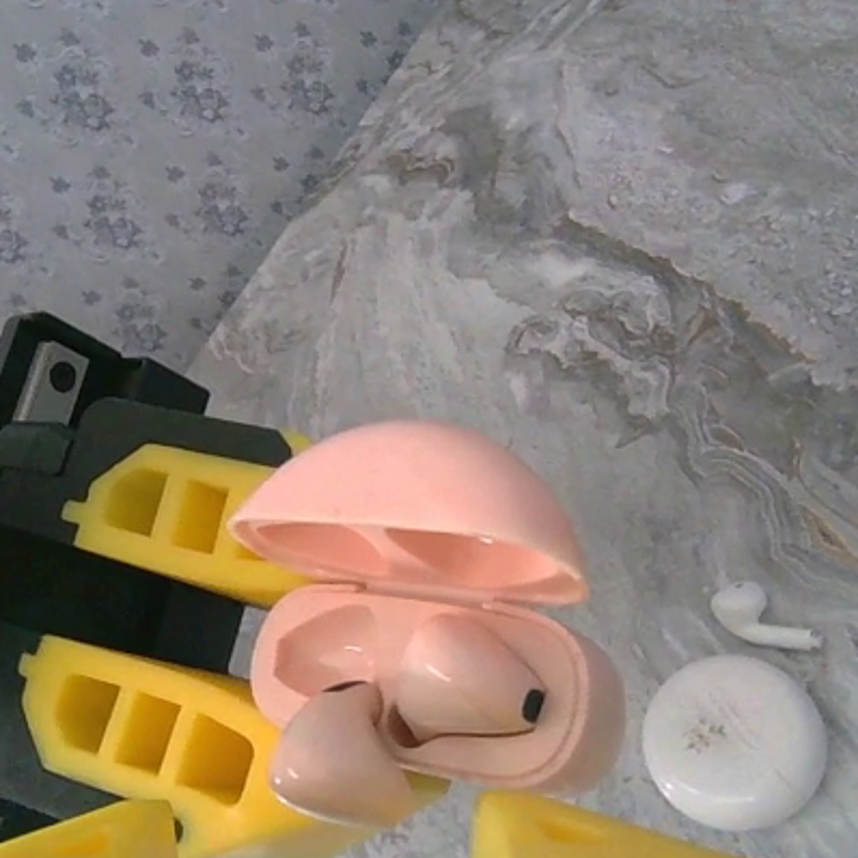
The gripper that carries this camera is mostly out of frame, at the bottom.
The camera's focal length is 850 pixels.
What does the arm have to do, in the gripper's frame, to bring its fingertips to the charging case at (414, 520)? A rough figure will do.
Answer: Right: 10 mm, then up: 32 mm, then forward: 14 mm.
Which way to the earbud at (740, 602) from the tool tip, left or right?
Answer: Right.
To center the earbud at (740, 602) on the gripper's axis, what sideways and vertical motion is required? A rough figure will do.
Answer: Right: 132 mm, then down: 63 mm.
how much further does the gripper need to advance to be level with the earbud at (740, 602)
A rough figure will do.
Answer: Around 154 mm.
